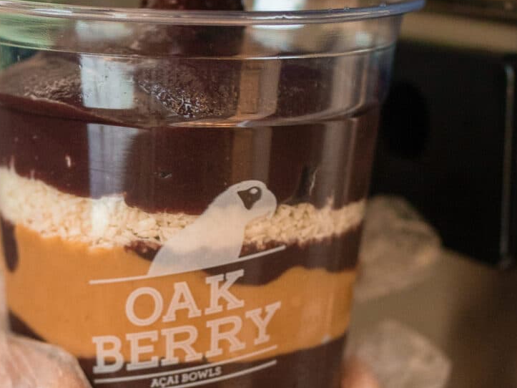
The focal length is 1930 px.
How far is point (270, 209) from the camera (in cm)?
36.6
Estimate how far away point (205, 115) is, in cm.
36.1
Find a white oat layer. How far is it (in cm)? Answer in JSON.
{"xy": [144, 224], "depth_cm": 36.2}
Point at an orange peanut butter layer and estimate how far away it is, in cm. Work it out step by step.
Location: (169, 308)
Edge pixels: (8, 293), (348, 319)
Size in pixels = √((348 - 8)² + (319 - 293)²) = 341 px
Real size ≈ 6.6 cm
Distance from the camera = focal length × real size / size in pixels = 1930 × 6.6 / 341 = 37.4 cm
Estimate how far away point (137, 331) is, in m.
0.369
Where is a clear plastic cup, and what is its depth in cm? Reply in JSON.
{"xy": [189, 246], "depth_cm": 36.1}
